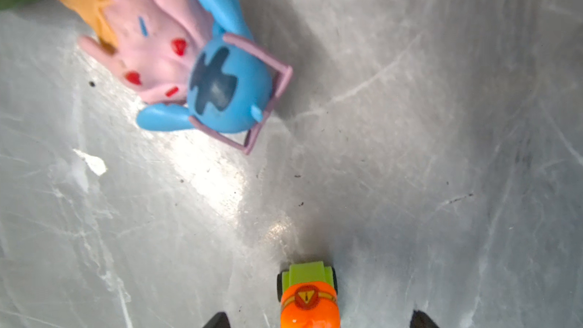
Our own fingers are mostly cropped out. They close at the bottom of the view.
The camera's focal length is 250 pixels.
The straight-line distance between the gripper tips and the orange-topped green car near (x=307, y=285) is 0.7 inches.
